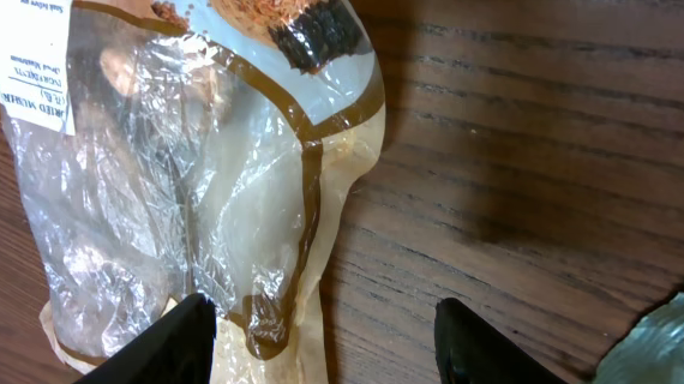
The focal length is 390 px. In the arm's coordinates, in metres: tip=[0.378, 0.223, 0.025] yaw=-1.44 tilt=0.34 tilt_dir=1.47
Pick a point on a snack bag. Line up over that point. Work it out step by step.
Snack bag: at (181, 71)
Spot straight below the gripper: (367, 250)
Error right in the image ≈ -0.043 m
Error up in the image ≈ 0.055 m
Image right, in the arm's axes = (cos(yaw), sin(yaw)) = (cos(-1.44), sin(-1.44)) = (0.130, -0.991)
Image up, in the arm's axes = (-sin(yaw), cos(yaw)) = (0.991, 0.130)
Move = error right × image right + error up × image up = -0.043 × (0.130, -0.991) + 0.055 × (0.991, 0.130) = (0.049, 0.050) m
Goal = tip + move = (0.378, 0.223) + (0.049, 0.050) = (0.427, 0.273) m
Length of the move = √(0.049² + 0.050²) = 0.070 m
Lined up before moving (within 0.02 m)? 0.070 ≥ 0.02, so no
